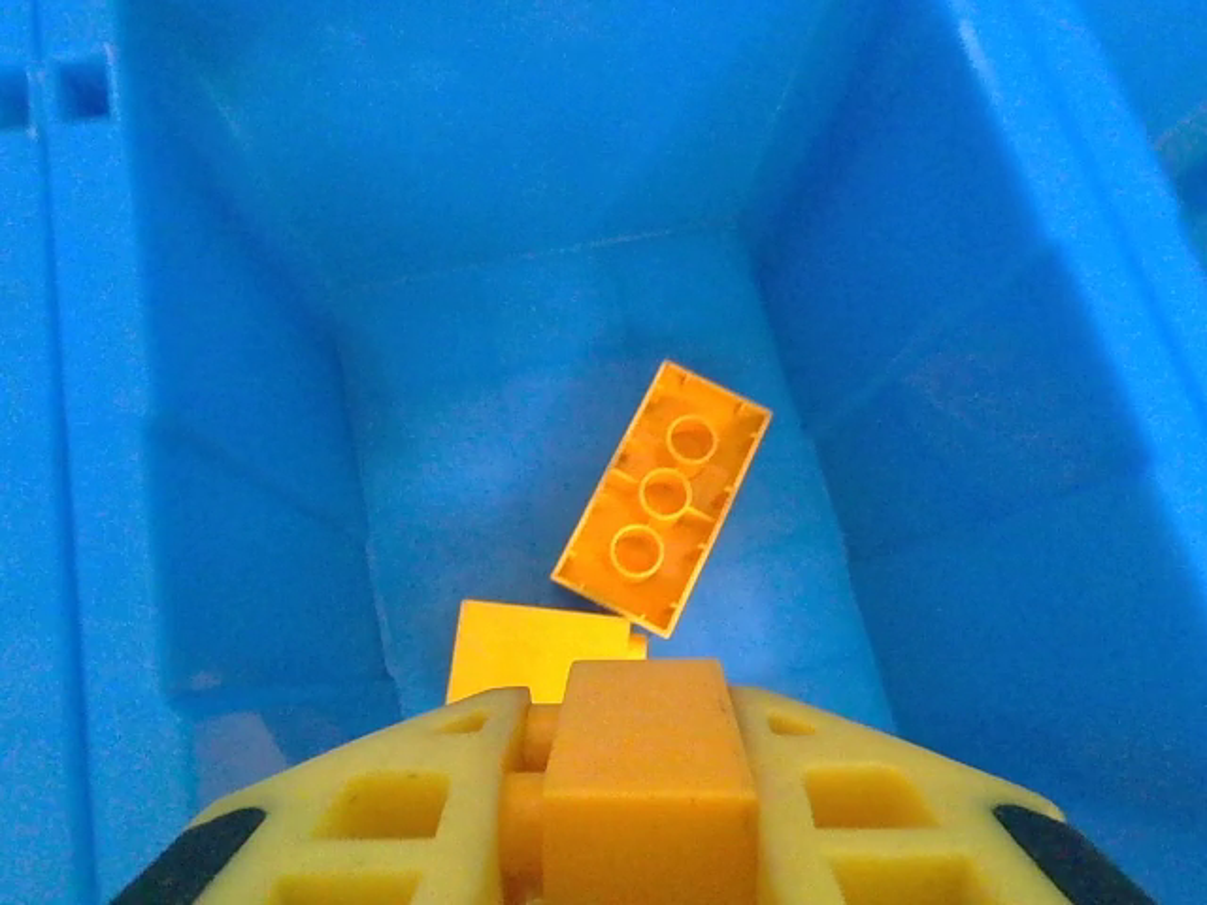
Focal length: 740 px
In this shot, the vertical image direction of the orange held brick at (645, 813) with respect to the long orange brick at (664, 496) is down.
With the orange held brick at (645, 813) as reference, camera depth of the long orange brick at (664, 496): farther.
